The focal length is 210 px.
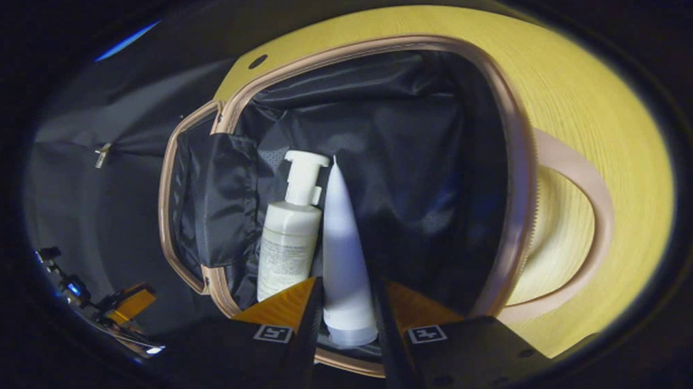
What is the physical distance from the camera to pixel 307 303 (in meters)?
0.101

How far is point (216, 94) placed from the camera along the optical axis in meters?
0.363

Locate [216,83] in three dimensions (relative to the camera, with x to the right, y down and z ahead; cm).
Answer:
(-31.0, -32.3, 34.0)

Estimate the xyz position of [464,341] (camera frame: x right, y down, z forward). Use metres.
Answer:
(0.048, 0.064, 0.048)

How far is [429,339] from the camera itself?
2.20 inches

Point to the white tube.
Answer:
[344,260]

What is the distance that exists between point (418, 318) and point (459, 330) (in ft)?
0.087

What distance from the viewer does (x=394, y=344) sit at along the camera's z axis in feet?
0.203

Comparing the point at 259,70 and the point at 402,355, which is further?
the point at 259,70

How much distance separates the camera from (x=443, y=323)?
0.072 meters

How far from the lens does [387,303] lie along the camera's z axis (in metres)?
0.101

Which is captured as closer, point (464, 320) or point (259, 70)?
point (464, 320)

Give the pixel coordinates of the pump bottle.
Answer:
[289,240]

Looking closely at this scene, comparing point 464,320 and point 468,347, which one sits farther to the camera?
point 464,320

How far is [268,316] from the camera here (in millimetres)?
81

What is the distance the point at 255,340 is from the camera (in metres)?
0.055

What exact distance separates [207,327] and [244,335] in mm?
20

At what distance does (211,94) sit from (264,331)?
21.87 inches
